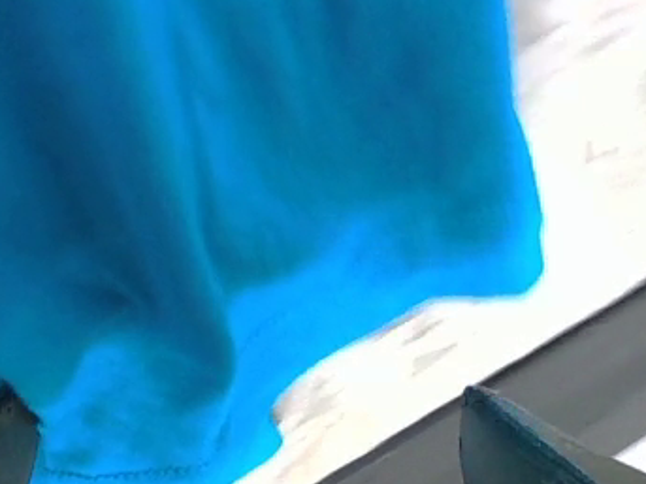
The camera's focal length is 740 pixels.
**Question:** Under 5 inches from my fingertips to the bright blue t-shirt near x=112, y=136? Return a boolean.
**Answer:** True

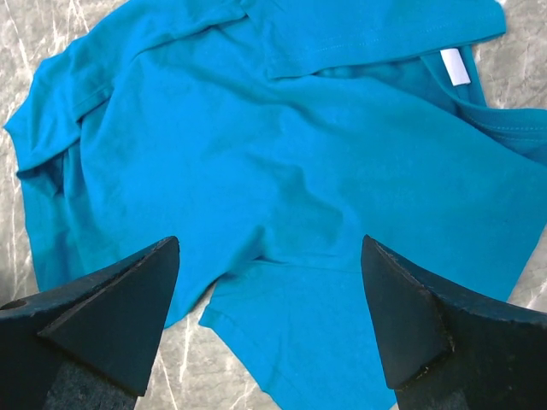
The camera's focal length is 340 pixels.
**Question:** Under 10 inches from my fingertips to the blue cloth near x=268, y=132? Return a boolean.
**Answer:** True

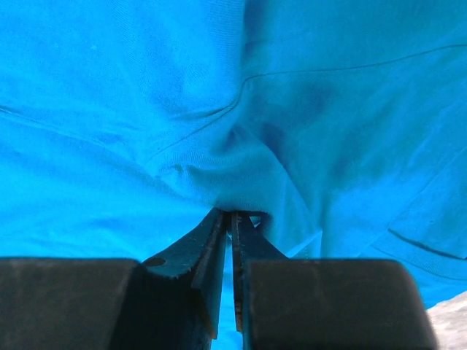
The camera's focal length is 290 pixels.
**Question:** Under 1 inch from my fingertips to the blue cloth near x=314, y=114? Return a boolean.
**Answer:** False

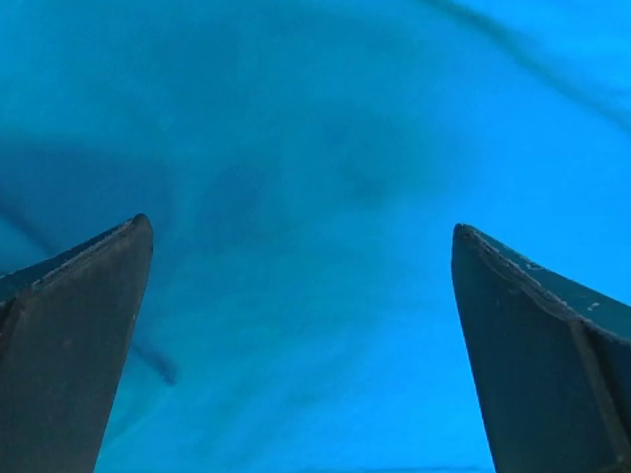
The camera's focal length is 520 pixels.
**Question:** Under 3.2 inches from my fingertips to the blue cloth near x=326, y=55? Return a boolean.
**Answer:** True

